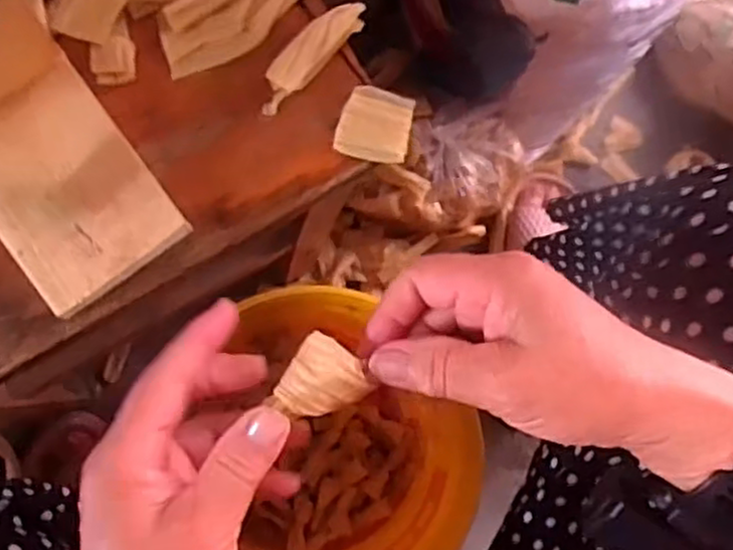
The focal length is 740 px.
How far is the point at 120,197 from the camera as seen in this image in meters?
0.357

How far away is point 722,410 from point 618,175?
25.07 inches

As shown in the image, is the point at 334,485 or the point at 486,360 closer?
the point at 486,360

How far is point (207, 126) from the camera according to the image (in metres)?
0.386

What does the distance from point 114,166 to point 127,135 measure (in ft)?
0.084

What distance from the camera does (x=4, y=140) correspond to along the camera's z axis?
35.9 cm

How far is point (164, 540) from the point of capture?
254 mm

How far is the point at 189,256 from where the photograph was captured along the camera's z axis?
14.38 inches

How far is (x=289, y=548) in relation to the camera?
2.242 ft

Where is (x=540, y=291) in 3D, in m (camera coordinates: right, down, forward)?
(0.064, 0.006, 0.277)

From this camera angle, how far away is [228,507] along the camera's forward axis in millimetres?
265

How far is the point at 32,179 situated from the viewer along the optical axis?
1.163ft

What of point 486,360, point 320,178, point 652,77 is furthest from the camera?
point 652,77

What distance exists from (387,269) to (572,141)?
0.269 metres

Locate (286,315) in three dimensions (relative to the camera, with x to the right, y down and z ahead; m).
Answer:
(-0.065, 0.033, 0.588)

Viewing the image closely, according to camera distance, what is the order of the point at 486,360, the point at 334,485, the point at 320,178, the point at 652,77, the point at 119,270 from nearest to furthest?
the point at 486,360 → the point at 119,270 → the point at 320,178 → the point at 334,485 → the point at 652,77

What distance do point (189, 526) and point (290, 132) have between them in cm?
20.8

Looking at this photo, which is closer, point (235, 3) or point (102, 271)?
point (102, 271)

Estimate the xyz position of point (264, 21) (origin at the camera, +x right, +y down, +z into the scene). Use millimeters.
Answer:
(-53, -130, 388)

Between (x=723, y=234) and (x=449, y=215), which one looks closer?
(x=723, y=234)

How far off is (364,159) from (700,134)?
649mm

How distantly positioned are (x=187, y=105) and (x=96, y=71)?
4.7cm

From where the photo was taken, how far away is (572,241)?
1.778 ft
